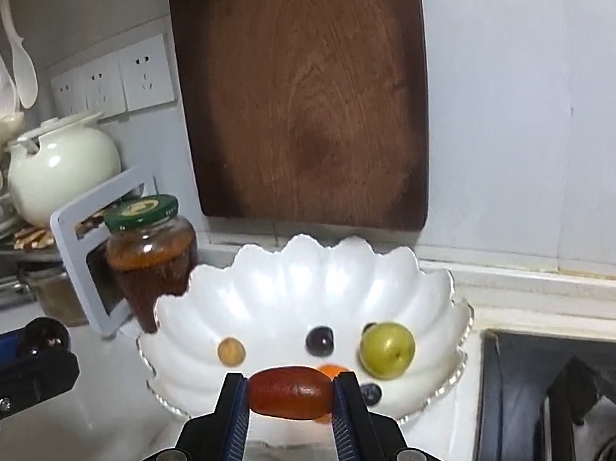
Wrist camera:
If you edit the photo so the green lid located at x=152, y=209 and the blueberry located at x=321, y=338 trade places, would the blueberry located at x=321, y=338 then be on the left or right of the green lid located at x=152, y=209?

left

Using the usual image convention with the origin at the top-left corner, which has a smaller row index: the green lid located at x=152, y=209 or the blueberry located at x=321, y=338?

the green lid

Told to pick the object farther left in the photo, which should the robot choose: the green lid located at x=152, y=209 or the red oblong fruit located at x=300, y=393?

the green lid

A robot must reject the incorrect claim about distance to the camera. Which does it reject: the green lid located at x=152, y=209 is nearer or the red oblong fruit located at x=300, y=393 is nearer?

the green lid is nearer

